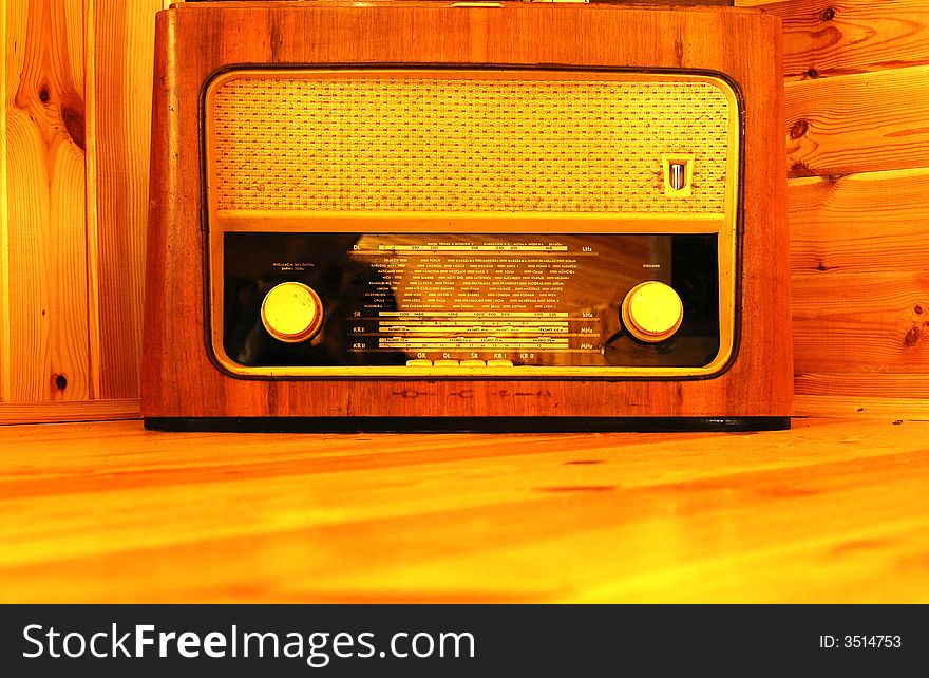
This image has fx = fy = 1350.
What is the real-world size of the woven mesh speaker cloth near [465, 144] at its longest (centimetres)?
43.6
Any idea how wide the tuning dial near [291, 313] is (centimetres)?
5.0
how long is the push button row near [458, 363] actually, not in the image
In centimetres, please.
8.7
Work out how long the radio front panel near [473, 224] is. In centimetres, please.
44.2
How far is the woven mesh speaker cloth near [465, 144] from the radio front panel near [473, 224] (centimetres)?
6.8
